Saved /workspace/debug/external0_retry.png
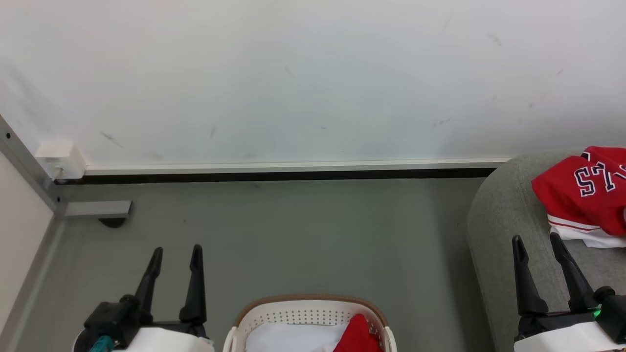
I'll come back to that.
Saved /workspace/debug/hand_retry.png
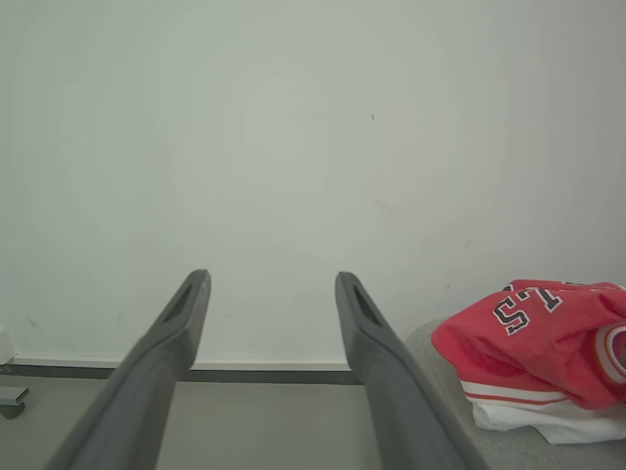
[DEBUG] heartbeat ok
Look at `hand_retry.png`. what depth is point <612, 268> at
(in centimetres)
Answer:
About 62.9 centimeters
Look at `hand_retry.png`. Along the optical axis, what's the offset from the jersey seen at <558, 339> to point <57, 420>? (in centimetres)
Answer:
About 42.2 centimeters
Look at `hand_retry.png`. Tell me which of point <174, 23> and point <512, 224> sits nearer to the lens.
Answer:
Point <174, 23>
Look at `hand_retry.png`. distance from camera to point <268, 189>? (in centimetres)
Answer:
About 61.1 centimeters
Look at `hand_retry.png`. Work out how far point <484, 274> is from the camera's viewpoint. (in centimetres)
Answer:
About 64.7 centimeters
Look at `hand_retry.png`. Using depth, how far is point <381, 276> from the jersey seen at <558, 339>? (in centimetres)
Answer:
About 43.2 centimeters
